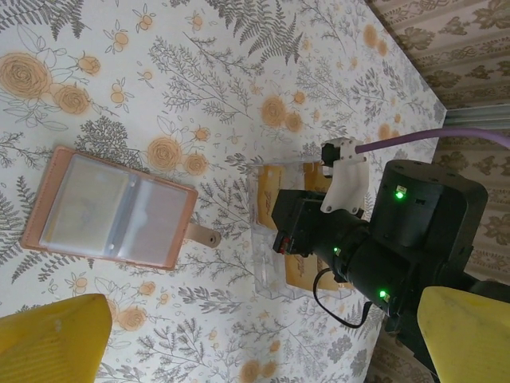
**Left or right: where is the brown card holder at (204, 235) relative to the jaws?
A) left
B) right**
A) left

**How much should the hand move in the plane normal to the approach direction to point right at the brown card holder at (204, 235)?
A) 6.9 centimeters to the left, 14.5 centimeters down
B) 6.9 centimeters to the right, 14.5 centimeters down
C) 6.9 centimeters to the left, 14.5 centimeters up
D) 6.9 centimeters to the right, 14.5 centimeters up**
A) 6.9 centimeters to the left, 14.5 centimeters down

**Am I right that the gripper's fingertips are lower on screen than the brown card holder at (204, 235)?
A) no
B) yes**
B) yes

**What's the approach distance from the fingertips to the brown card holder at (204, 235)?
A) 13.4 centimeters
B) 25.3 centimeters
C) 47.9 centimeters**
B) 25.3 centimeters

